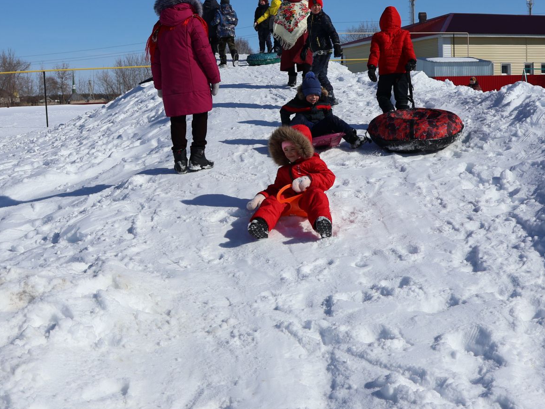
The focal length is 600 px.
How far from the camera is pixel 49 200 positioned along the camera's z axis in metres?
6.43

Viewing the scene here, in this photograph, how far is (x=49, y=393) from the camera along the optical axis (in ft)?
9.17

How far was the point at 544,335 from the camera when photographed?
121 inches

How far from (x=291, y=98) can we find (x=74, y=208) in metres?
5.27

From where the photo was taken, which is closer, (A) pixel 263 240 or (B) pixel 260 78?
(A) pixel 263 240

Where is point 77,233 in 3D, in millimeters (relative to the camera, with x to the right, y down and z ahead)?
(-1580, 231, 5064)

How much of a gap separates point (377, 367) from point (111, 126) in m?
9.02

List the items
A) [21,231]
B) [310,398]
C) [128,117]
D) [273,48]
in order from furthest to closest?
1. [273,48]
2. [128,117]
3. [21,231]
4. [310,398]

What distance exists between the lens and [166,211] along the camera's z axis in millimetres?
5297

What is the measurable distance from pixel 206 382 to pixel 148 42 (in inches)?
167

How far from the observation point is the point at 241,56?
2934cm

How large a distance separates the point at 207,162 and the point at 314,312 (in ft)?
10.5

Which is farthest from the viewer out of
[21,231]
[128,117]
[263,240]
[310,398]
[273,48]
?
[273,48]

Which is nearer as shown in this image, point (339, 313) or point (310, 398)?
point (310, 398)

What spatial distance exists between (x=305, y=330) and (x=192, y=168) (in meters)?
3.38

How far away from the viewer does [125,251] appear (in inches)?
181

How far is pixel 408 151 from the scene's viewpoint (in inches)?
245

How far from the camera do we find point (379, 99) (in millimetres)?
7458

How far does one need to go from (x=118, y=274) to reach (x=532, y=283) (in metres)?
2.55

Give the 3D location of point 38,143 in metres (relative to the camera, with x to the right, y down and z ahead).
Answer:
(-4.52, -1.19, 12.08)

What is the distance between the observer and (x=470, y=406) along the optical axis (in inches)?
102

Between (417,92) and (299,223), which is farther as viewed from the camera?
(417,92)

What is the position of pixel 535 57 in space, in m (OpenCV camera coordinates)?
(14.75, -8.26, 32.69)
